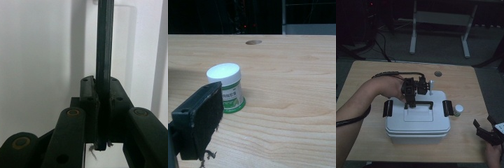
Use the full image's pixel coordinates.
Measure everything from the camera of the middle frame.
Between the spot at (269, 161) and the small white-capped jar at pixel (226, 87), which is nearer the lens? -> the spot at (269, 161)
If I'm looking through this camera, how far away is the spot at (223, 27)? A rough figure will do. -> 220 cm
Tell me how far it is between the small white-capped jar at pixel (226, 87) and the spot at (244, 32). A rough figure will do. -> 217 cm
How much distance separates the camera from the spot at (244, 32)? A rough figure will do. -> 222 cm
